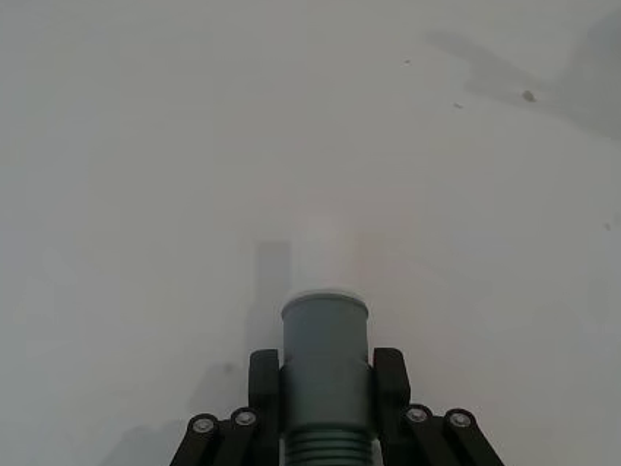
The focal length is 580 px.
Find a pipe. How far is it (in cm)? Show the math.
Pixel: (322, 455)
Edge pixels: (285, 392), (370, 391)
Apparent size = sqrt((370 - 285)^2 + (392 - 391)^2) = 85 px
Real size: about 2.3 cm
Depth = focal length * real size / apparent size = 580 * 2.3 / 85 = 15.7 cm
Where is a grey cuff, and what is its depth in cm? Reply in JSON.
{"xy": [322, 336], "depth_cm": 16.0}
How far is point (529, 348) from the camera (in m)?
0.181
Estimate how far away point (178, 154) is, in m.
0.214
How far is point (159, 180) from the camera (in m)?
0.209
